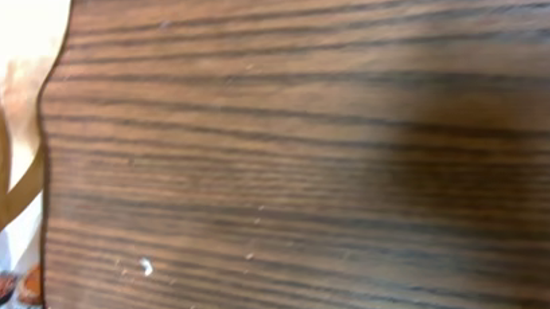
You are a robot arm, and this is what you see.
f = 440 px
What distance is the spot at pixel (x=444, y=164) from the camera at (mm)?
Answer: 96 mm
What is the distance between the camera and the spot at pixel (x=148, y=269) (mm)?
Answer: 137 mm
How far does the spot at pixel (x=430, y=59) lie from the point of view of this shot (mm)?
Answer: 95 mm
